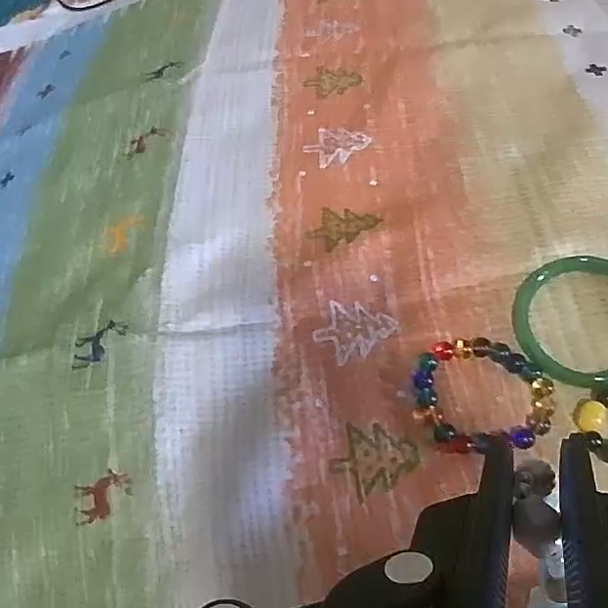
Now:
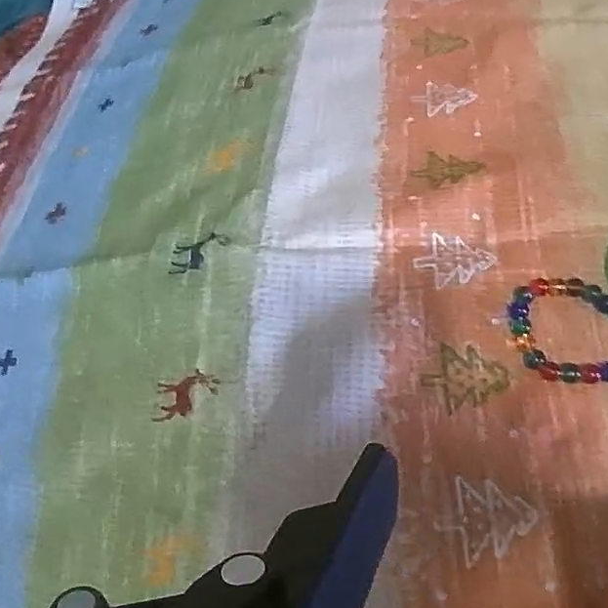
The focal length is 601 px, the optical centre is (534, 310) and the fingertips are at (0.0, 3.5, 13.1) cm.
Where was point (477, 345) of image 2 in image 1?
[384, 423]
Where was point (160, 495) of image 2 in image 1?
[92, 604]
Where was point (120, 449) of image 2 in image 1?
[49, 558]
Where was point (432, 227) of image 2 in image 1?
[330, 295]
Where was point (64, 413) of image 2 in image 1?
out of view
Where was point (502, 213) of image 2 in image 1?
[401, 271]
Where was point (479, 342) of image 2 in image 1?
[386, 419]
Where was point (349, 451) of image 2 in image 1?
[263, 551]
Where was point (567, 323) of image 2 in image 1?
[476, 388]
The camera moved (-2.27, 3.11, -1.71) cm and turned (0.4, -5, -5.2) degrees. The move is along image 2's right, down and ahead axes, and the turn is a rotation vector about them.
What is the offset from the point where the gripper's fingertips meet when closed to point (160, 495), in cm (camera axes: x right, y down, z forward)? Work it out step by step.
Same point in image 1: (92, 604)
Lens distortion: too large to triangulate
Estimated depth: about 22.1 cm
Right of the camera: about -16.7 cm
Down from the camera: about 8.3 cm
From the fingertips = (right, down, depth) - fingertips = (-16.7, 8.3, 22.1) - (0.0, 3.5, 13.1) = (-16.7, 4.8, 9.0) cm
Would the fingertips close on that exact spot? no
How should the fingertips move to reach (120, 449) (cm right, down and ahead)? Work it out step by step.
Same point in image 1: (49, 558)
Lens distortion: too large to triangulate
Estimated depth: about 22.9 cm
Right of the camera: about -19.6 cm
Down from the camera: about 6.6 cm
From the fingertips = (right, down, depth) - fingertips = (-19.6, 6.6, 22.9) - (0.0, 3.5, 13.1) = (-19.6, 3.1, 9.8) cm
Would the fingertips close on that exact spot? no
